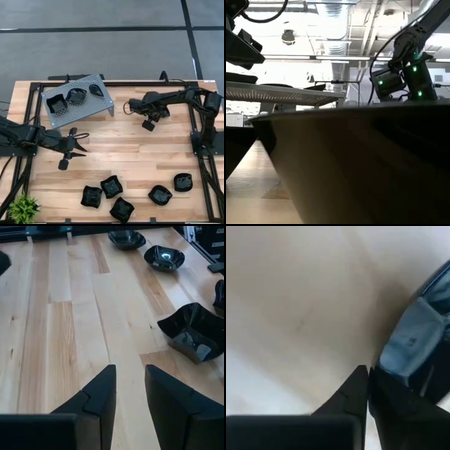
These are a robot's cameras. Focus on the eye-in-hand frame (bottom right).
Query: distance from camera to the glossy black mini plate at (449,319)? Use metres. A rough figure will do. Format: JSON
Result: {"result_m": 0.11}
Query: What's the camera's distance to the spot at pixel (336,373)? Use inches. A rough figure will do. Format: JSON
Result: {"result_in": 5}
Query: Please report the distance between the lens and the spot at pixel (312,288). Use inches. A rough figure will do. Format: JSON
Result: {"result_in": 4}
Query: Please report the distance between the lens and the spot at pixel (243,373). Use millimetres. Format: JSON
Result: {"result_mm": 103}
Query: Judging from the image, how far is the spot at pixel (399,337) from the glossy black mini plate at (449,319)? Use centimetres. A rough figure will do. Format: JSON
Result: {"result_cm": 3}
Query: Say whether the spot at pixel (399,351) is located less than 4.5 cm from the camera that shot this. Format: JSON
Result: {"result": false}
